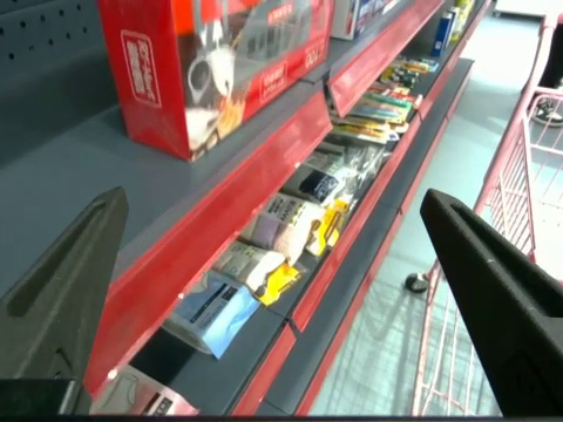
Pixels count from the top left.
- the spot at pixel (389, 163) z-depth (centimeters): 104
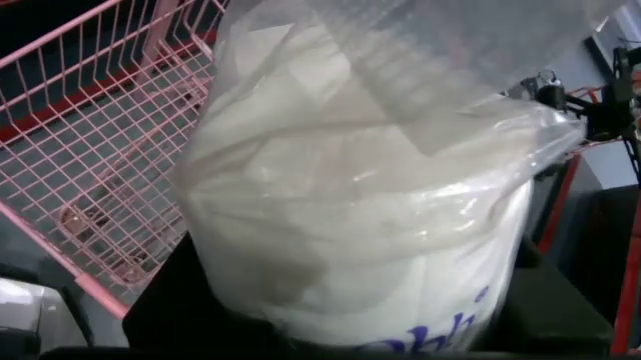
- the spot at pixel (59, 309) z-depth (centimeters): 77
